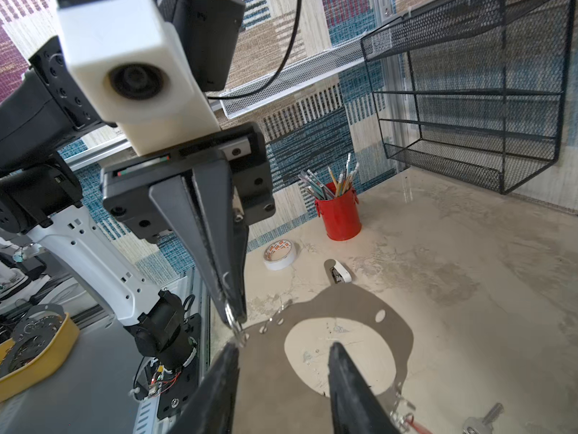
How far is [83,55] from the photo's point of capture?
3.29 inches

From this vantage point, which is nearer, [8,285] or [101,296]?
[101,296]

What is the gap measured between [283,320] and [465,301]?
0.316m

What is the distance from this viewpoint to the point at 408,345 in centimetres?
37.1

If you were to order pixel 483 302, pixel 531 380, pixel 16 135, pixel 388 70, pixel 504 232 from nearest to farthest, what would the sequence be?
pixel 16 135
pixel 531 380
pixel 483 302
pixel 504 232
pixel 388 70

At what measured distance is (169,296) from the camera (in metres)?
0.454

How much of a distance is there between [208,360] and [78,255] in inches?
11.44

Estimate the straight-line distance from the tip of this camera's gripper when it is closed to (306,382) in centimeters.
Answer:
34.3

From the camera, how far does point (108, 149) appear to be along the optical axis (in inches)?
23.12

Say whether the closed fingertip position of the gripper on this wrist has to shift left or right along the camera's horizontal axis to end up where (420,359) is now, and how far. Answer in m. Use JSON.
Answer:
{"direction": "right", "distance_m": 0.188}

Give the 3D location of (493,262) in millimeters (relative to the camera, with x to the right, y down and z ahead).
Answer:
(354, 73, 430)

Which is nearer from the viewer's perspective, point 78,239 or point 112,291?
point 78,239

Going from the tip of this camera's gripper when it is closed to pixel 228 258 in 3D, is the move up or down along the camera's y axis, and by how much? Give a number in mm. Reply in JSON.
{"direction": "up", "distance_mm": 30}

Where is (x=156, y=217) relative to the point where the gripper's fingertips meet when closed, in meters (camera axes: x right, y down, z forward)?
(-0.089, -0.050, 0.068)

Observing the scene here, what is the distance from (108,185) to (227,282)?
9.3 cm

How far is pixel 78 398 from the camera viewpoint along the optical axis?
1.687 ft

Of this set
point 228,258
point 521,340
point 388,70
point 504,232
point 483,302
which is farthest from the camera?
point 388,70

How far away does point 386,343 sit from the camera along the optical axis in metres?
0.385

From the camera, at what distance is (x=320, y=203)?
0.595 meters

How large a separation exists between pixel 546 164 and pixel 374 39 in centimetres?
41.3

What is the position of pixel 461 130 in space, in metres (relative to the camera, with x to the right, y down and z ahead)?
(0.421, -0.198, 0.603)

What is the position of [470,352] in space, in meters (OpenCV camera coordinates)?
(0.246, 0.171, 0.337)

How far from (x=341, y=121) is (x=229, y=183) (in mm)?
684

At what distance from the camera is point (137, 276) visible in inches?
16.24

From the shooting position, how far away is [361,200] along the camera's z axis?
0.738 metres

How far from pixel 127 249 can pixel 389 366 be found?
0.724 m

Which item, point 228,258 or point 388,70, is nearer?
point 228,258
